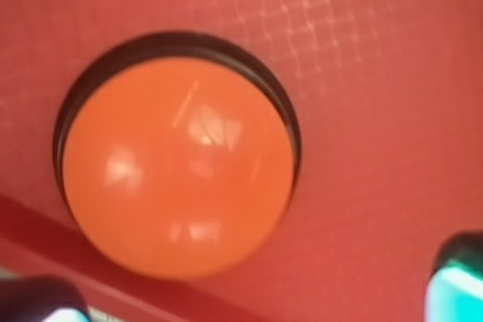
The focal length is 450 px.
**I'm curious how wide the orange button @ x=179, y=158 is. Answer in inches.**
2.7 in

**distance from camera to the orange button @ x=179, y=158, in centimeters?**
13.2 cm

